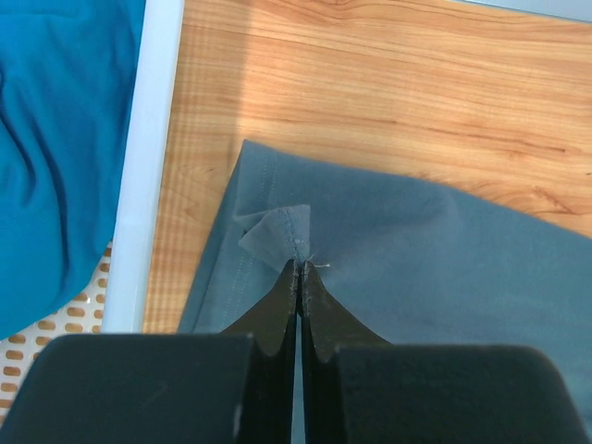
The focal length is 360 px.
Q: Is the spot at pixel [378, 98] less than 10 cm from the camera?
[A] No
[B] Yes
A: [A]
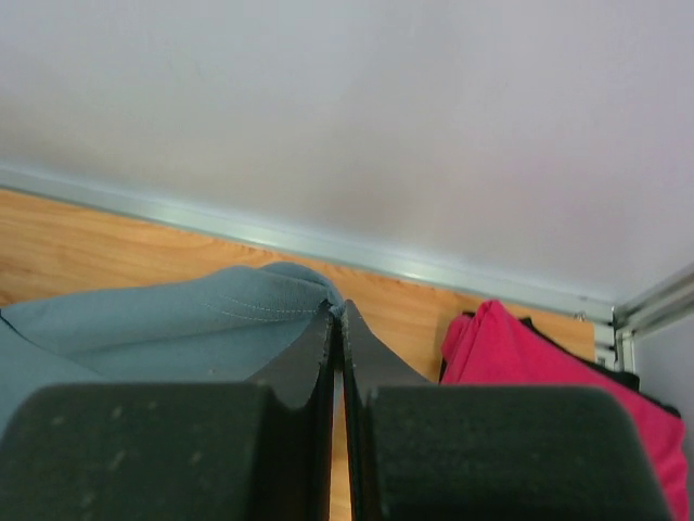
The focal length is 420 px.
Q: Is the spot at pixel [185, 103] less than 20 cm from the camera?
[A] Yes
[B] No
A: [B]
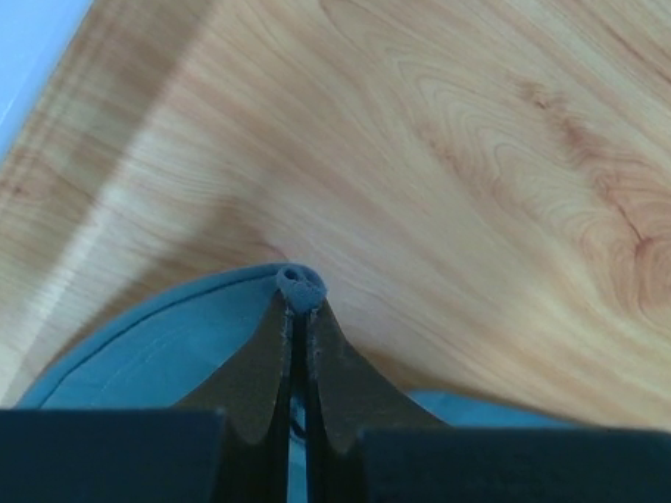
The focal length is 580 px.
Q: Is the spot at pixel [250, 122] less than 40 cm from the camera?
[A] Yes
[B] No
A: [A]
